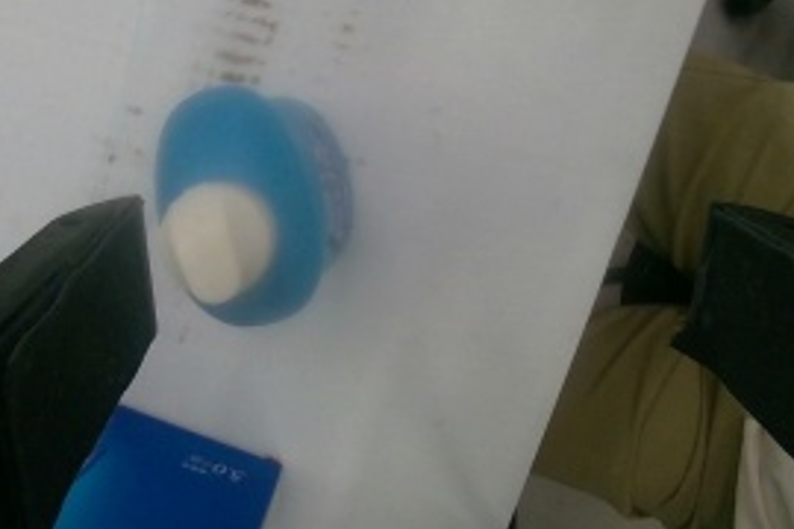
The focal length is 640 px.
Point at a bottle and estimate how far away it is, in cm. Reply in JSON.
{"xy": [254, 180], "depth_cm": 19.7}
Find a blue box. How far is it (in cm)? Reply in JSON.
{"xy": [166, 483], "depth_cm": 33.1}
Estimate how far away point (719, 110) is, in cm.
46.4
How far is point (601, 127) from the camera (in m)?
0.36
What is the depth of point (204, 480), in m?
0.34
